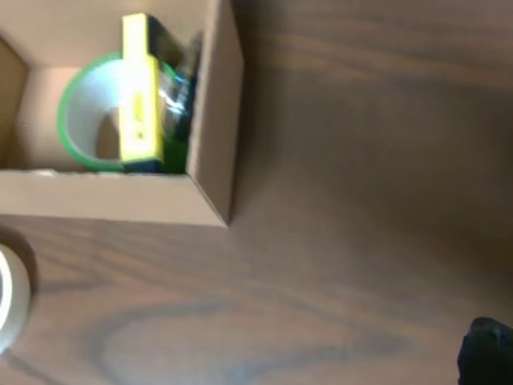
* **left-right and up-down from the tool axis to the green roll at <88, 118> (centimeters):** left by 10.1 / down by 3.5
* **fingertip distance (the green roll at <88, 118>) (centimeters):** 29.7
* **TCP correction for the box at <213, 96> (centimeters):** left by 0.5 / up by 0.0
